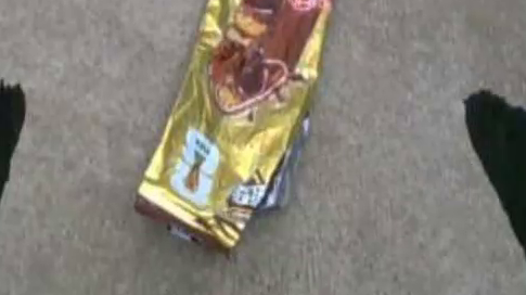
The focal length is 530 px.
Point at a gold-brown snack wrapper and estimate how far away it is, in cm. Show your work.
Pixel: (245, 99)
Opposite edges: (199, 34), (317, 76)
Size in the image = √((317 - 199)² + (76 - 34)²) = 125 px
Physical size ≈ 7.1 cm
Depth = focal length × physical size / size in the image = 530 × 7.1 / 125 = 30.1 cm
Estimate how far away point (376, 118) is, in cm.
30.9
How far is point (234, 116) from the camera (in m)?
0.29
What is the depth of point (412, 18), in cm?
34.0
